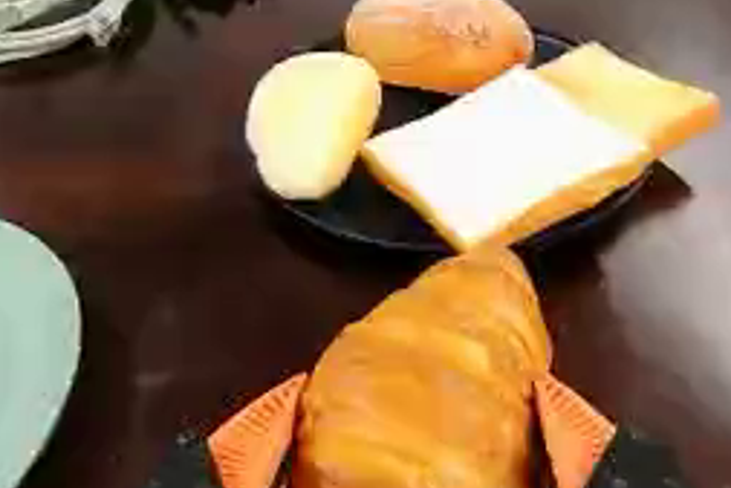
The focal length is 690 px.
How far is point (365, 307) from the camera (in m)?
0.339
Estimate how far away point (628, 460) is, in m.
0.143
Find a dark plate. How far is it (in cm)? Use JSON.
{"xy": [362, 212], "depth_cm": 37.4}
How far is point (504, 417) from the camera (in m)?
0.166
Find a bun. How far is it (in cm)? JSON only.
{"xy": [431, 36], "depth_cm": 41.3}
